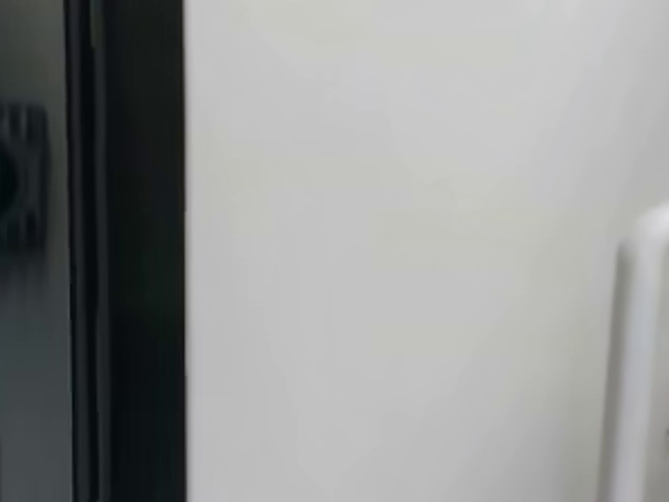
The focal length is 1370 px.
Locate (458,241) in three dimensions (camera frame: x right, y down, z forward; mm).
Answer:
(24, -2, 268)

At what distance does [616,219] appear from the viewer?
26.6 cm

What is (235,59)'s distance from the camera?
264 mm

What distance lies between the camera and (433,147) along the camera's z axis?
0.27 metres

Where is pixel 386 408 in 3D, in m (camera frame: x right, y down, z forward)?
(0.010, 0.032, 0.272)

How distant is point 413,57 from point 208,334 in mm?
67

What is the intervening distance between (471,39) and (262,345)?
0.07 meters

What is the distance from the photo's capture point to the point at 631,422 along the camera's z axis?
20.1 centimetres

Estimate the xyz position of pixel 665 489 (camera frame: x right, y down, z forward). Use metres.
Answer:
(0.066, 0.048, 0.271)

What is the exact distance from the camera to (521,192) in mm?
266

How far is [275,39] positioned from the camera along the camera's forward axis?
264mm

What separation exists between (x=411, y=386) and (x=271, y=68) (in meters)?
0.07

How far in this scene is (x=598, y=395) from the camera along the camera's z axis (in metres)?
0.27

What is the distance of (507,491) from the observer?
274mm

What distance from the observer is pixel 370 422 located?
0.27 metres

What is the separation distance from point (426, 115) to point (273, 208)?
0.113 ft

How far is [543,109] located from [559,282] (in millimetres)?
34

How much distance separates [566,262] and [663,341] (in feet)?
0.08
